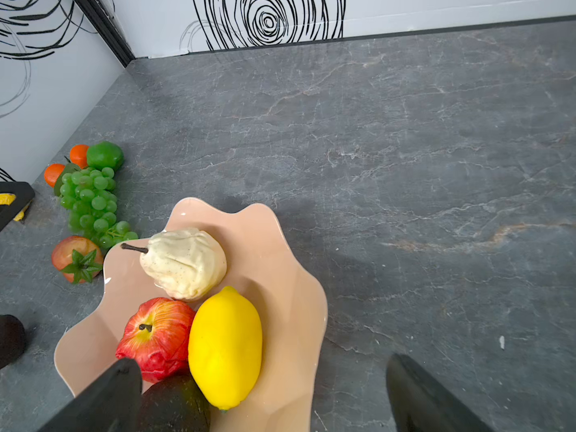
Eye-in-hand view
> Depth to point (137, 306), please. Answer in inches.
11.2 inches.
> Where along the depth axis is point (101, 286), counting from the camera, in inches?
I'd say 13.7 inches.
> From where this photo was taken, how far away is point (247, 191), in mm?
It's 362 millimetres away.
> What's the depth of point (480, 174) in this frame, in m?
0.298 metres.
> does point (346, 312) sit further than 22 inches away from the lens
no
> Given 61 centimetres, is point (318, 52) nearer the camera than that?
yes
